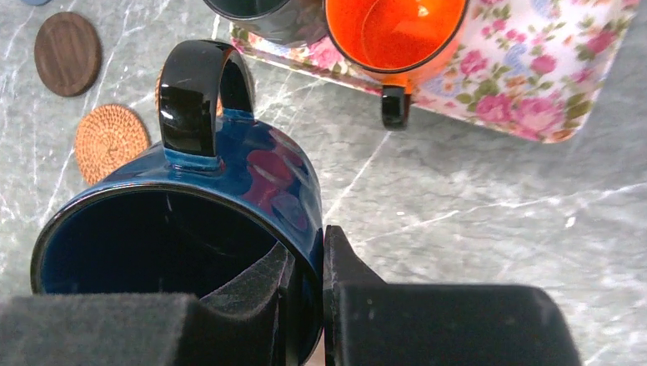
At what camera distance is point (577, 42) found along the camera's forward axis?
258mm

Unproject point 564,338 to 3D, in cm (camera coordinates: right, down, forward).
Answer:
(2.1, 1.3, 3.0)

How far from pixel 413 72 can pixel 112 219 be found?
179mm

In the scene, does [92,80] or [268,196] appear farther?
[92,80]

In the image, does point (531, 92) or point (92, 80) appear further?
point (92, 80)

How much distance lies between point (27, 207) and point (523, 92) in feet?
1.807

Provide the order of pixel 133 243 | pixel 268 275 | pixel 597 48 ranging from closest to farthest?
pixel 268 275, pixel 133 243, pixel 597 48

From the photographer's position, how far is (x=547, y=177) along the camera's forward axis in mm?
274

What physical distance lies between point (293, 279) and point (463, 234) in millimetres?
231

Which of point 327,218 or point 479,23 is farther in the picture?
point 327,218

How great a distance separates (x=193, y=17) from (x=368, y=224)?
0.261 meters

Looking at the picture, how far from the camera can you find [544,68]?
0.873 ft

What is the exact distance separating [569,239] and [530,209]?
0.036 meters

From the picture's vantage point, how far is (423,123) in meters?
0.299

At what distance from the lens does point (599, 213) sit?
0.871 feet

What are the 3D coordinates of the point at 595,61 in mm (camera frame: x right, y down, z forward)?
(194, -87, 252)

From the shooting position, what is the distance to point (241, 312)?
2.42 inches

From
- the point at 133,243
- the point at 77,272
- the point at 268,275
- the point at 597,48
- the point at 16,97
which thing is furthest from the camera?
the point at 16,97

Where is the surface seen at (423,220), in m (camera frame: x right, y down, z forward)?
(0.085, 0.032, 0.305)

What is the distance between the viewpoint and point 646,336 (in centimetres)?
26.2

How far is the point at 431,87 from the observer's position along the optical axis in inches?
11.49

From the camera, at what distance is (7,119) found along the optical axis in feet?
1.447

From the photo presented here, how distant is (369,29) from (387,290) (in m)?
0.294
